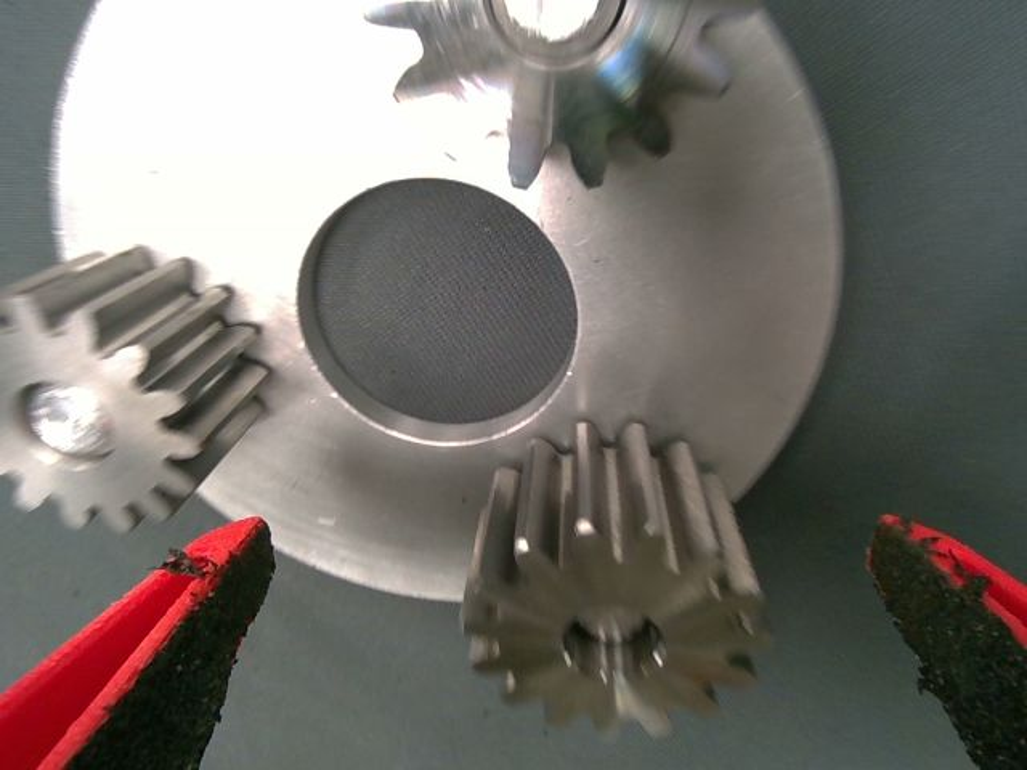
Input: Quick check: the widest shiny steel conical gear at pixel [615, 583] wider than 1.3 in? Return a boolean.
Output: True
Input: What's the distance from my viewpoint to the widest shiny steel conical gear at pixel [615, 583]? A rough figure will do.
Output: 4 in
